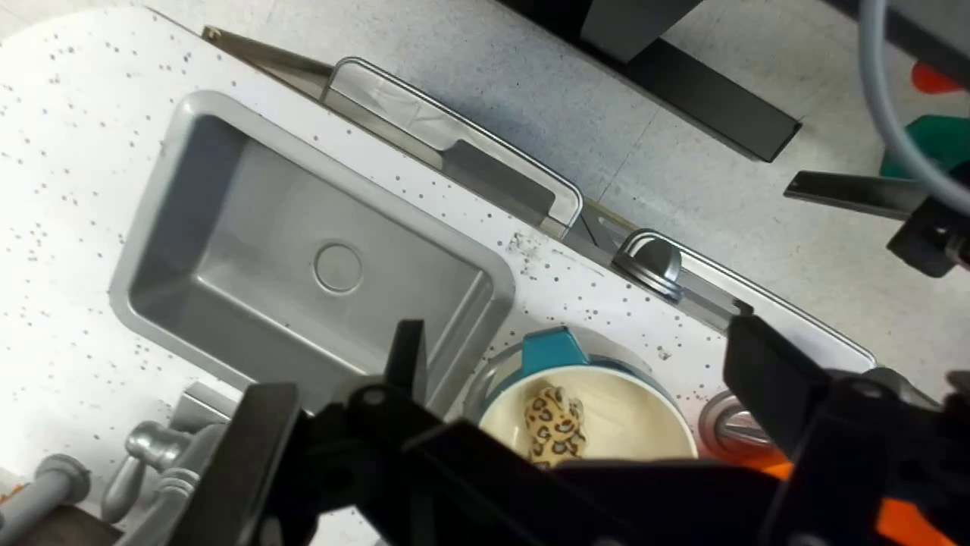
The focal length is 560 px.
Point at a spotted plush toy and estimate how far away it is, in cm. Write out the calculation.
Location: (554, 410)
Endpoints: (527, 429), (581, 424)
Span in the image = sqrt((581 - 527)**2 + (429 - 424)**2) = 54 px
Actual span ~ 3.4 cm
Distance from the camera = focal length * actual span / span in the image = 560 * 3.4 / 54 = 35.3 cm
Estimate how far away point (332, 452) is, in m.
0.110
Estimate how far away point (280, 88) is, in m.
0.370
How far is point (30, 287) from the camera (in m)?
0.434
